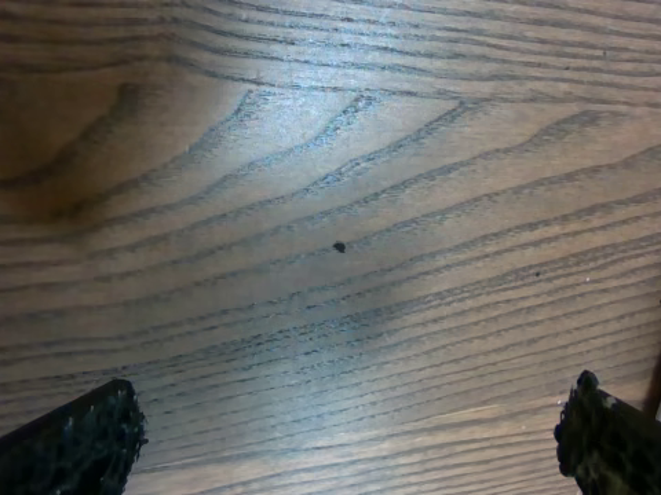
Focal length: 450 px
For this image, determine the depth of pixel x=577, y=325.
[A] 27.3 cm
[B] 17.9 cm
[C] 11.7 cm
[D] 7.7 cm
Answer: B
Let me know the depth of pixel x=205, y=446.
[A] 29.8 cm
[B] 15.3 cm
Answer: B
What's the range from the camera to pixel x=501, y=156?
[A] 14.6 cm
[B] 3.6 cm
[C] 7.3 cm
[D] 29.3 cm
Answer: A
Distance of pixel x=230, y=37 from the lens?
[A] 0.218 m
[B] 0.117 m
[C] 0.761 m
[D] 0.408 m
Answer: B
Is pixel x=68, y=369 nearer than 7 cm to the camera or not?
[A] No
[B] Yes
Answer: A
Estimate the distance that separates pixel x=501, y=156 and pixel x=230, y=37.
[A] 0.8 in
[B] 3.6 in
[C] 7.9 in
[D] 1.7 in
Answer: B
